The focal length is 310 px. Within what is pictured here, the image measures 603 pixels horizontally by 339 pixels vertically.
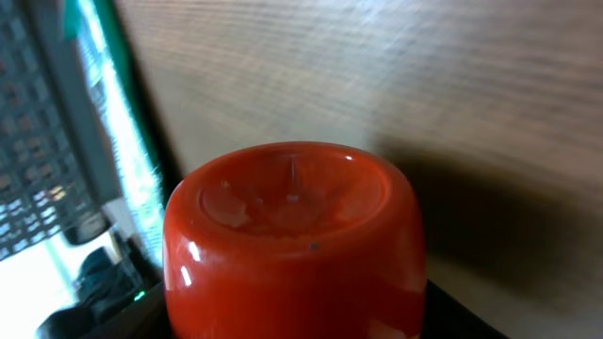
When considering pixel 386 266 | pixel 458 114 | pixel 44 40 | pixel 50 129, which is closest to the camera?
pixel 386 266

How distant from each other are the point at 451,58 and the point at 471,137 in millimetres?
21

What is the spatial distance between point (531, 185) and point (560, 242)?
0.015 metres

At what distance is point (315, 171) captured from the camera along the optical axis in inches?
3.08

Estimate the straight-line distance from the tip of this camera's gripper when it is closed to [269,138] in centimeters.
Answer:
6.7

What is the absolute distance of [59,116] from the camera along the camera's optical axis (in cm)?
41.5

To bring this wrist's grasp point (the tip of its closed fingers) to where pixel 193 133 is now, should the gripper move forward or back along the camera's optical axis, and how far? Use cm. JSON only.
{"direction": "forward", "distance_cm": 10.1}

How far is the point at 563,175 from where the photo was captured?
6.7 cm

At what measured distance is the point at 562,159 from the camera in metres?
0.066

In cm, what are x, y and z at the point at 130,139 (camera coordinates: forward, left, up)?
(23.5, 13.0, 2.2)

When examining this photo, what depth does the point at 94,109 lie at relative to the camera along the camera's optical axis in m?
0.426

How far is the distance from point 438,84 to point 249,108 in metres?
0.088

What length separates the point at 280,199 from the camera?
7.3cm

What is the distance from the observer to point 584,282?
0.070 metres

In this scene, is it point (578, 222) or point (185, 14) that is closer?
point (578, 222)

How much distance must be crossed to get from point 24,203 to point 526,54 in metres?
0.561

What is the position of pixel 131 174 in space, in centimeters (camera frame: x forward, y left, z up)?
(24.4, 13.4, -0.5)

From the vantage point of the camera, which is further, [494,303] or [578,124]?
[494,303]

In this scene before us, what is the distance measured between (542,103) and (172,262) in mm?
84

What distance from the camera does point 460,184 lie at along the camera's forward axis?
8.4cm

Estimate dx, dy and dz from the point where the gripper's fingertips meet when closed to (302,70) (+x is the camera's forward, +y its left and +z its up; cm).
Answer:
(1.7, -0.2, 7.1)

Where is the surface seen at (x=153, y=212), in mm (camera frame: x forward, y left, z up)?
(234, 112, -34)

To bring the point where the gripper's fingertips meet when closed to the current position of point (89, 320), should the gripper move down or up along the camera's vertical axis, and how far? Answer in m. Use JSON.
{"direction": "down", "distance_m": 0.177}

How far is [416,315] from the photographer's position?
6.3cm

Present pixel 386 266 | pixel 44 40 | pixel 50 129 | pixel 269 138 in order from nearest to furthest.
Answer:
pixel 386 266, pixel 269 138, pixel 44 40, pixel 50 129

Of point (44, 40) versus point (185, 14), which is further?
point (44, 40)

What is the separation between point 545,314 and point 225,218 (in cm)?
8.5
